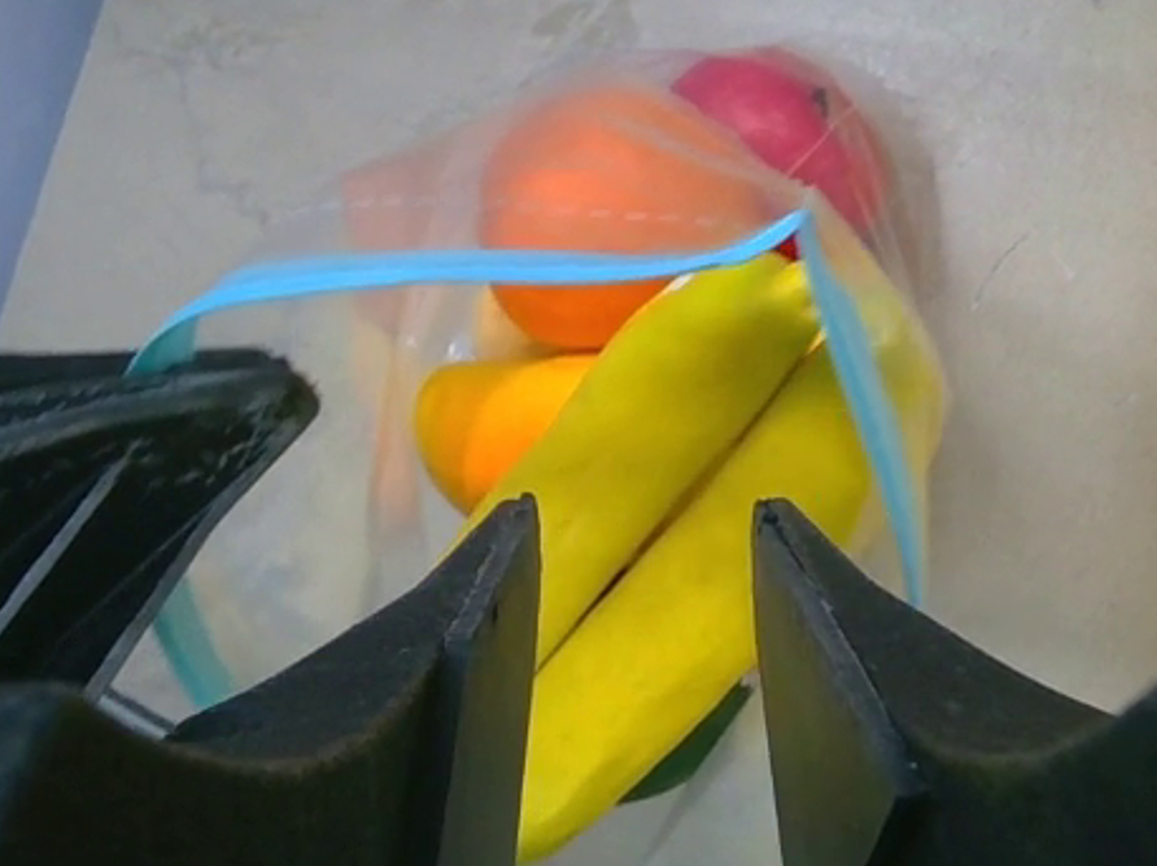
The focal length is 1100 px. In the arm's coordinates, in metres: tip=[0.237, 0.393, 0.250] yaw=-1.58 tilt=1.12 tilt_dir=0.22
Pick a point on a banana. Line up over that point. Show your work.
Banana: at (680, 382)
Spot straight below the gripper: (950, 590)
Error right in the image ≈ -0.022 m
Error up in the image ≈ 0.037 m
Image right, in the arm's axes = (cos(yaw), sin(yaw)) = (cos(-1.58), sin(-1.58)) = (-0.009, -1.000)
Image up, in the arm's axes = (-sin(yaw), cos(yaw)) = (1.000, -0.009)
Move = error right × image right + error up × image up = -0.022 × (-0.009, -1.000) + 0.037 × (1.000, -0.009) = (0.037, 0.022) m
Target = tip + move = (0.237, 0.393) + (0.037, 0.022) = (0.274, 0.415) m
Distance to move = √(0.037² + 0.022²) = 0.043 m
Lined up already (within 0.02 m)? 0.043 ≥ 0.02, so no
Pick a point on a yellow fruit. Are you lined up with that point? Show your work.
Yellow fruit: at (486, 405)
Spot straight below the gripper: (950, 590)
Error right in the image ≈ -0.100 m
Error up in the image ≈ 0.047 m
Image right, in the arm's axes = (cos(yaw), sin(yaw)) = (cos(-1.58), sin(-1.58)) = (-0.009, -1.000)
Image up, in the arm's axes = (-sin(yaw), cos(yaw)) = (1.000, -0.009)
Move = error right × image right + error up × image up = -0.100 × (-0.009, -1.000) + 0.047 × (1.000, -0.009) = (0.048, 0.100) m
Target = tip + move = (0.237, 0.393) + (0.048, 0.100) = (0.285, 0.493) m
Distance to move = √(0.048² + 0.100²) = 0.111 m
Lined up (within 0.02 m)? 0.111 ≥ 0.02, so no
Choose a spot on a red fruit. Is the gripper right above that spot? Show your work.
Red fruit: at (776, 102)
Spot straight below the gripper: (950, 590)
Error right in the image ≈ -0.026 m
Error up in the image ≈ 0.138 m
Image right, in the arm's axes = (cos(yaw), sin(yaw)) = (cos(-1.58), sin(-1.58)) = (-0.009, -1.000)
Image up, in the arm's axes = (-sin(yaw), cos(yaw)) = (1.000, -0.009)
Move = error right × image right + error up × image up = -0.026 × (-0.009, -1.000) + 0.138 × (1.000, -0.009) = (0.138, 0.025) m
Target = tip + move = (0.237, 0.393) + (0.138, 0.025) = (0.375, 0.418) m
Distance to move = √(0.138² + 0.025²) = 0.140 m
Lined up (within 0.02 m)? 0.140 ≥ 0.02, so no
